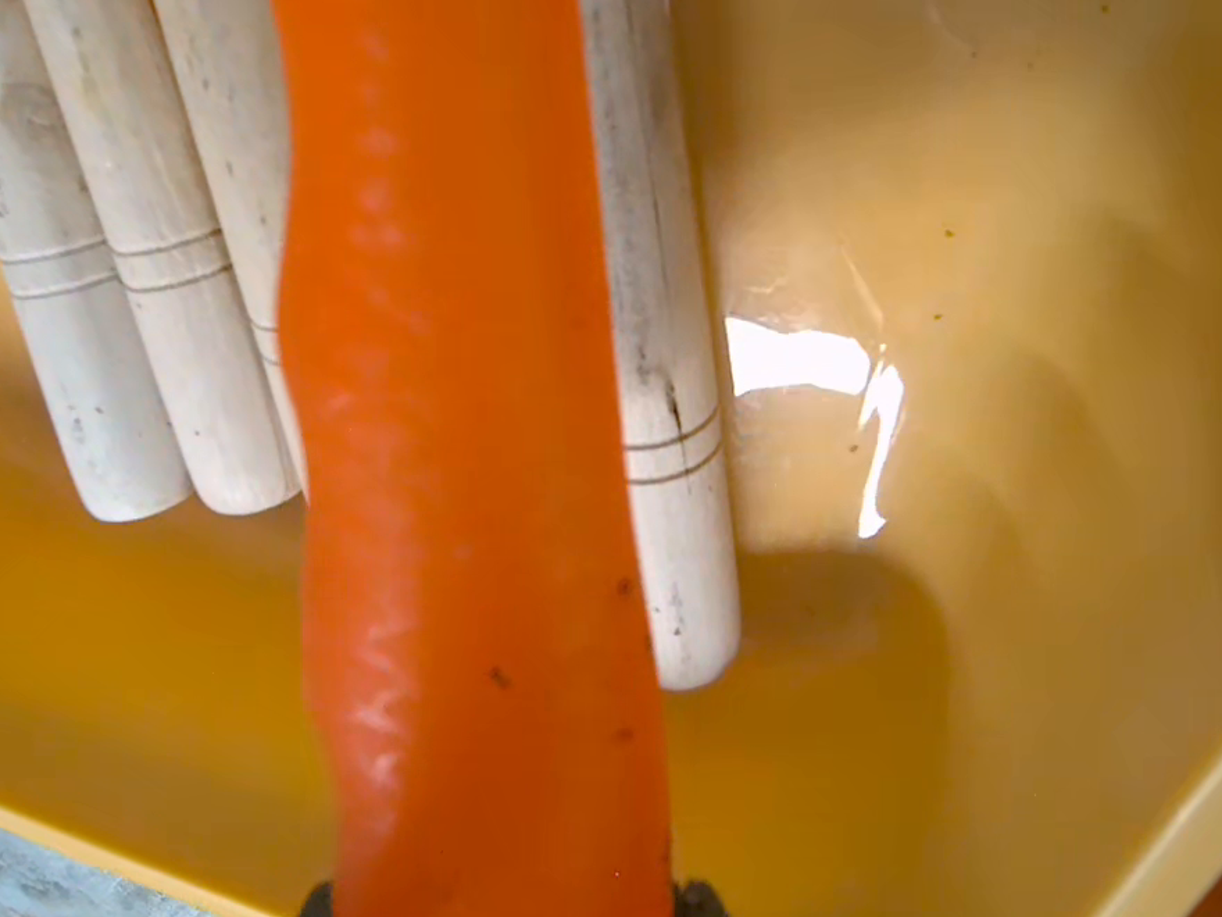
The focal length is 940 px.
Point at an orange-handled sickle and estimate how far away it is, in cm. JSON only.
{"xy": [472, 605], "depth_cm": 6.8}
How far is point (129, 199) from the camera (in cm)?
15.5
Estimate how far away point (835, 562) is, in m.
0.171
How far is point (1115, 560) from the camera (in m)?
0.120
